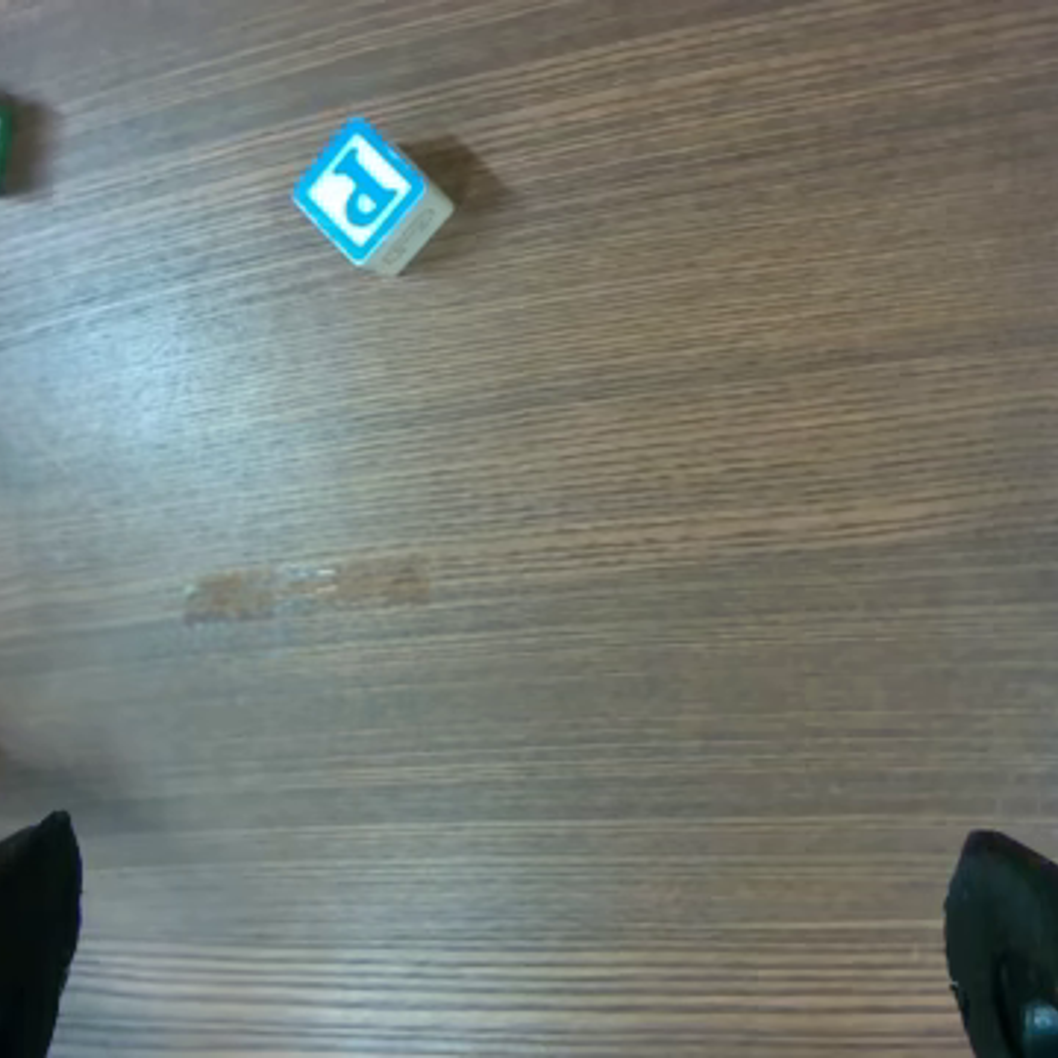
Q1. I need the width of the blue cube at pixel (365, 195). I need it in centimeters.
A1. 3.8 cm

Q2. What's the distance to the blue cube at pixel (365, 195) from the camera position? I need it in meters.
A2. 0.265 m

